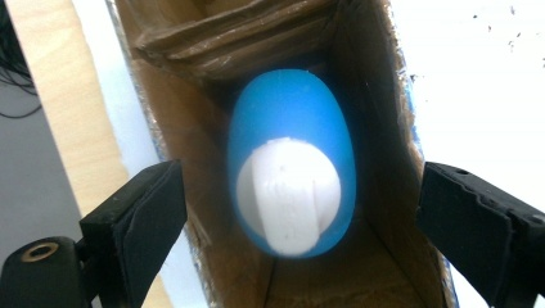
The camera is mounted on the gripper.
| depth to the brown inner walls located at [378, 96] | 13cm |
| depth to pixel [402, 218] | 14cm |
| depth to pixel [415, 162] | 11cm |
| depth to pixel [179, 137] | 13cm |
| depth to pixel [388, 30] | 10cm |
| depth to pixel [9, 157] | 104cm |
